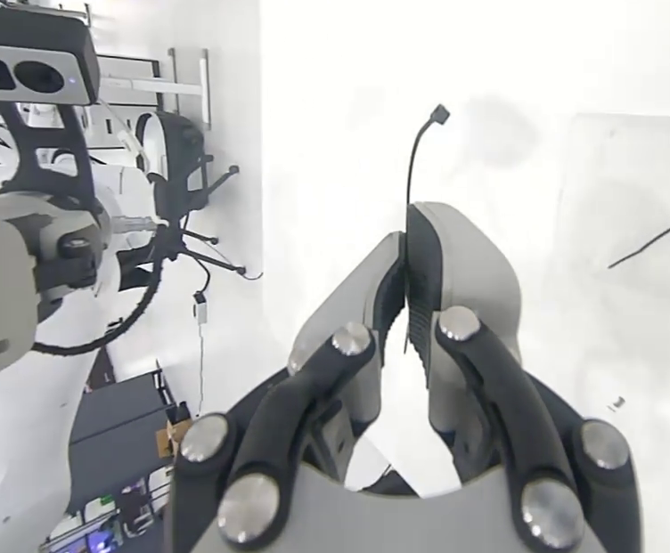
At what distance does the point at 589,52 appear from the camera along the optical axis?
173mm

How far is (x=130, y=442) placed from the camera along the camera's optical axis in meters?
4.83

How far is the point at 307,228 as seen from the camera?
0.46 metres

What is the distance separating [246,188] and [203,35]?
1.05 meters

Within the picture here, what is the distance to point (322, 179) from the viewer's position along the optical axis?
415 mm

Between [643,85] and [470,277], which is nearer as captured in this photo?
[470,277]

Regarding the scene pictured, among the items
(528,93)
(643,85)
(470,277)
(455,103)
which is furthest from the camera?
(455,103)

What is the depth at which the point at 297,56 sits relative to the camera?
1.348 ft

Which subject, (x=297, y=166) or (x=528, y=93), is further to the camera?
(x=297, y=166)

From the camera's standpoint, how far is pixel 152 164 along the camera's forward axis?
2.78m

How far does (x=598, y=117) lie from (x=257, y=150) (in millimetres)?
2169

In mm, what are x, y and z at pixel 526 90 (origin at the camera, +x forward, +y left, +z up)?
(208, -113, 110)

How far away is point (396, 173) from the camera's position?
319mm

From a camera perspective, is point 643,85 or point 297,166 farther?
point 297,166

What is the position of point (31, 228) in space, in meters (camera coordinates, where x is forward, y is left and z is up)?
(0.222, 0.144, 0.026)

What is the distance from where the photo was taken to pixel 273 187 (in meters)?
0.51

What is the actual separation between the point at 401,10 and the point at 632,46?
0.579 feet

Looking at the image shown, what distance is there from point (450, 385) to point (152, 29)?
408.0 centimetres

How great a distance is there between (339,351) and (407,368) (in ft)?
0.95

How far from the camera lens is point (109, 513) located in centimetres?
468.3

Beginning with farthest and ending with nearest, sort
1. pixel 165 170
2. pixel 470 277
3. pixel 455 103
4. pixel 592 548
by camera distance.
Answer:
pixel 165 170
pixel 455 103
pixel 470 277
pixel 592 548

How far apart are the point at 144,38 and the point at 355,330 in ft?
14.21

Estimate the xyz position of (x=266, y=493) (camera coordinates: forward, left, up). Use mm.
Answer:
(63, 9, -30)
